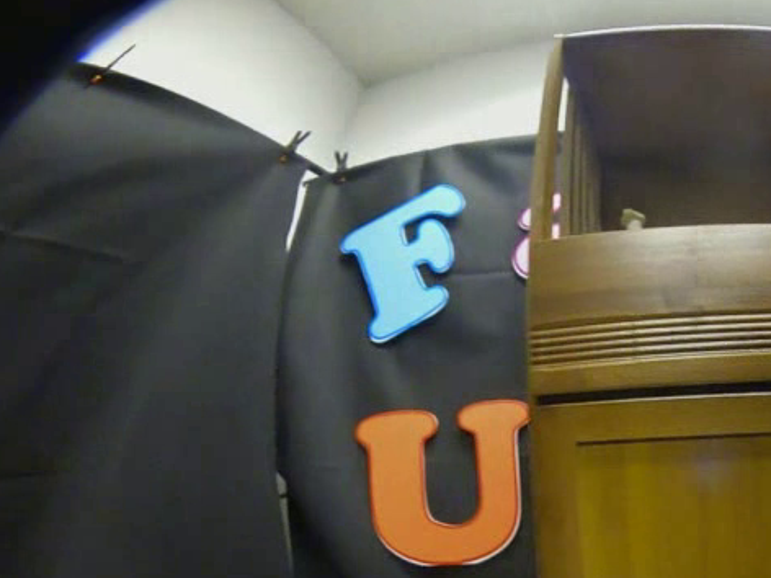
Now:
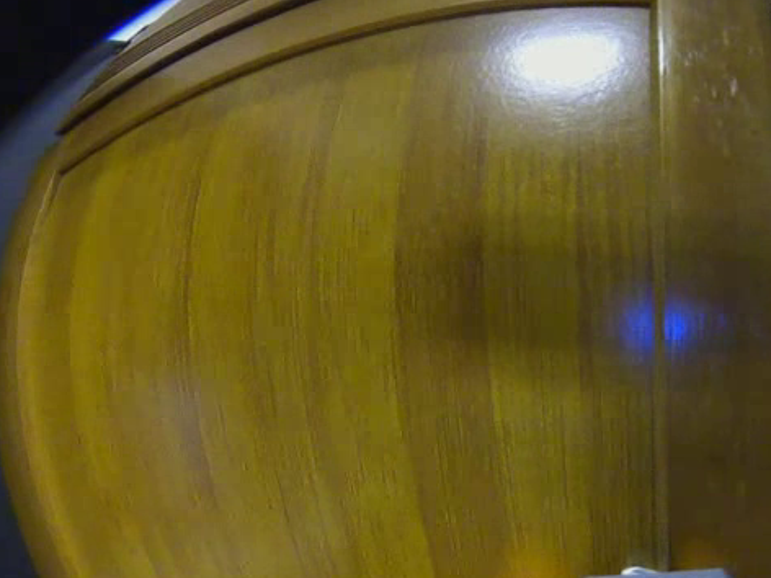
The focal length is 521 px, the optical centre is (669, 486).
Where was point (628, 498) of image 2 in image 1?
out of view
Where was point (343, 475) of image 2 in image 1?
out of view
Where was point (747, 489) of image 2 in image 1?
out of view
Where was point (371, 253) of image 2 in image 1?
out of view
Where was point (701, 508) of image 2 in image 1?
out of view
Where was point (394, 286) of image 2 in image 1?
out of view
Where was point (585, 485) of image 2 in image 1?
out of view
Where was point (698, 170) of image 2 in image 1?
out of view
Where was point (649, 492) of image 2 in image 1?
out of view
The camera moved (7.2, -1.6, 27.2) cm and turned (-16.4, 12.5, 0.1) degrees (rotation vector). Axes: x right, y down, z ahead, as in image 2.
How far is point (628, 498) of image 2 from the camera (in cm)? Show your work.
In image 1: out of view, so can't triangulate
Depth by eye ≈ 11.4 cm
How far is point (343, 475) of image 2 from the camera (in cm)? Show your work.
In image 1: out of view, so can't triangulate
Depth by eye ≈ 9.8 cm
